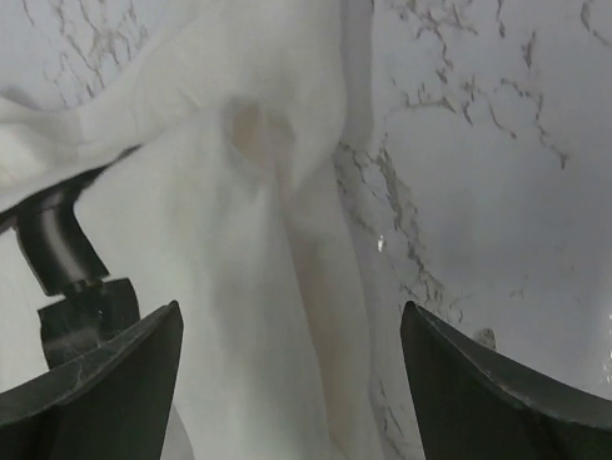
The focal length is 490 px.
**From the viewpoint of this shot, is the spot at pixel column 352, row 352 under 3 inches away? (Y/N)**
N.

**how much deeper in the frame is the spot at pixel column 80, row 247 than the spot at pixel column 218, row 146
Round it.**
1 inch.

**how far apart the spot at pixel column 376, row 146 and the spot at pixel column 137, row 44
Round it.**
5 inches.

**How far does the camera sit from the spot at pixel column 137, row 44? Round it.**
8 inches.

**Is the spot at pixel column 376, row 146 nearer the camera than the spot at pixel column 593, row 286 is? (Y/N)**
N.

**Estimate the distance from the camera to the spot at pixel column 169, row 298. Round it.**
7 inches.

